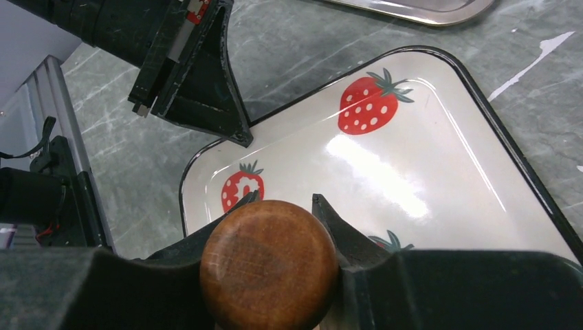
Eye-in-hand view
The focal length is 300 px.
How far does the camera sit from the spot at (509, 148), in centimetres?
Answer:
18.8 cm
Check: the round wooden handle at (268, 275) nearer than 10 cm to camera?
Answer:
yes
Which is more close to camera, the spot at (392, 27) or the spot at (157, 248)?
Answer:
the spot at (392, 27)
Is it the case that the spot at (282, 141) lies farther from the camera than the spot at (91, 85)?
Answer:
no
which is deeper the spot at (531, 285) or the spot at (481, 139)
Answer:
the spot at (481, 139)
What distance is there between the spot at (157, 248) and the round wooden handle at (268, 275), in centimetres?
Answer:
28.3 cm
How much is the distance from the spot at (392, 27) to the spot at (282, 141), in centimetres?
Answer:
14.0 cm
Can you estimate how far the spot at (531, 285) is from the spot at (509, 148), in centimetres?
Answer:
19.2 cm
